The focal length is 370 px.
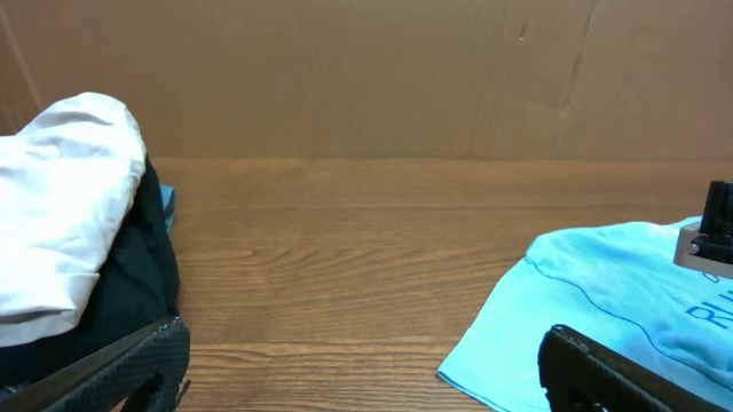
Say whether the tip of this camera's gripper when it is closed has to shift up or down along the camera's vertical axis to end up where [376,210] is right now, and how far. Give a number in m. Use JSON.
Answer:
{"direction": "up", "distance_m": 0.030}

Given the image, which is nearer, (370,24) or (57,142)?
(57,142)

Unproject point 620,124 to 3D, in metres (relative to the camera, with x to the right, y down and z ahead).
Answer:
(0.426, -0.140, 0.624)

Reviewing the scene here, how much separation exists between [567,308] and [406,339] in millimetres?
155

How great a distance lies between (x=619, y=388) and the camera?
0.221 ft

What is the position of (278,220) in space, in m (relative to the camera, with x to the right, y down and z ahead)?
(-0.107, 0.016, 0.448)

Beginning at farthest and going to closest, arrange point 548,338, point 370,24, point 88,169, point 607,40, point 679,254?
1. point 607,40
2. point 370,24
3. point 88,169
4. point 679,254
5. point 548,338

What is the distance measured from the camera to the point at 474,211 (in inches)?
18.84

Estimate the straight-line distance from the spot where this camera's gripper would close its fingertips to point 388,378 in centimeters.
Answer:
19.7

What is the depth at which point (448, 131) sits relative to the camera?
0.610m

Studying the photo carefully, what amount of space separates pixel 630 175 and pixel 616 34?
8.55 inches

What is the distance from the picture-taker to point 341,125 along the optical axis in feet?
1.947

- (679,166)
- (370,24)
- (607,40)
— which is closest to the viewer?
(370,24)

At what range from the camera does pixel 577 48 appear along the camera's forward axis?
1.839 ft

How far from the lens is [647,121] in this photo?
0.626 metres

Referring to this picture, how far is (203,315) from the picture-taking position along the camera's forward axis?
31.5cm

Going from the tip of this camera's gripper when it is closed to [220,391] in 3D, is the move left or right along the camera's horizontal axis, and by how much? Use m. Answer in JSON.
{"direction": "left", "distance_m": 0.101}

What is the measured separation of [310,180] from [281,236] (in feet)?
0.477

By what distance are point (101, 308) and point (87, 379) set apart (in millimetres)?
222

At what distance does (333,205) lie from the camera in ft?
1.581

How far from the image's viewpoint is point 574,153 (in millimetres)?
646

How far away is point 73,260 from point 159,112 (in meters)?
0.404

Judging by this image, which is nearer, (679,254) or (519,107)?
(679,254)

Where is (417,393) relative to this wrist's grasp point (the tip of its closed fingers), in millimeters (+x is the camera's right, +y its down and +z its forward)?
(36, 97, 165)

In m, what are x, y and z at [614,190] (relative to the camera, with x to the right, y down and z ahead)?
(0.363, -0.024, 0.544)

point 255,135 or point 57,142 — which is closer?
point 57,142

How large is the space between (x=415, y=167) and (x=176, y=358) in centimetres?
52.5
